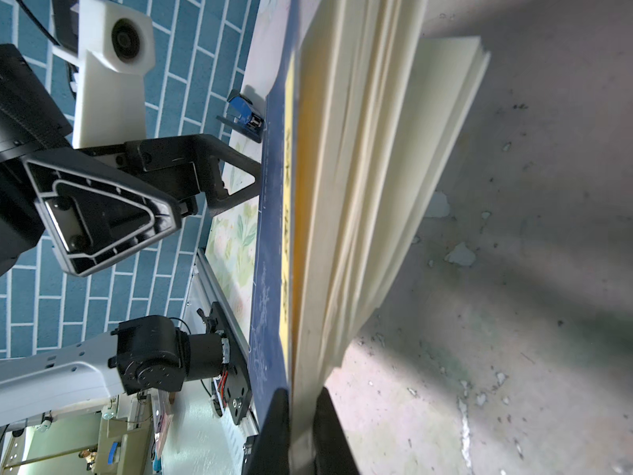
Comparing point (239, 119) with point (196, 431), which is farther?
point (196, 431)

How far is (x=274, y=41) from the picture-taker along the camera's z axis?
43.1 cm

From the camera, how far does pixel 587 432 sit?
119 millimetres

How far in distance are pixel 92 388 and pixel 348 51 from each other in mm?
388

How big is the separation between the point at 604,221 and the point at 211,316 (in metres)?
0.50

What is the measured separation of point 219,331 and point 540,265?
1.328 ft

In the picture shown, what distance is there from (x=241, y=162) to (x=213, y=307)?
35.4cm

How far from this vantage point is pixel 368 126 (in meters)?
0.07

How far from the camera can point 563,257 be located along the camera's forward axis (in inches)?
5.26

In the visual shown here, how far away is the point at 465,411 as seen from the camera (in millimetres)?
155

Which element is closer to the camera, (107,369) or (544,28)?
(544,28)

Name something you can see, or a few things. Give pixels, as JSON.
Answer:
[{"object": "navy book", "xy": [347, 185]}]

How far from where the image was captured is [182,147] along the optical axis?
18.9 cm

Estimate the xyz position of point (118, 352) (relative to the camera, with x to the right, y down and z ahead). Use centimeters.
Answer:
(-23.7, 12.8, 29.8)

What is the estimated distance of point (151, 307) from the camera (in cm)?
63.2

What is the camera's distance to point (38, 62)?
409 millimetres

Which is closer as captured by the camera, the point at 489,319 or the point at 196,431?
the point at 489,319

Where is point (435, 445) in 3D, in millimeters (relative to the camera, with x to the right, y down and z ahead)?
(72, 119, 164)
